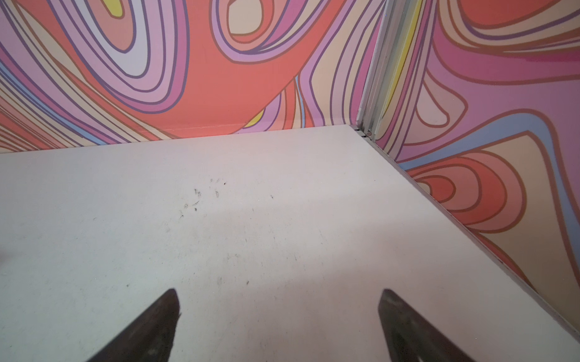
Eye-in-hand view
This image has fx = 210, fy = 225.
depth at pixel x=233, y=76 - 38.6 centimeters
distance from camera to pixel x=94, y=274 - 18.8 centimeters
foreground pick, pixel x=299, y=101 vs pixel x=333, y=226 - pixel x=333, y=226
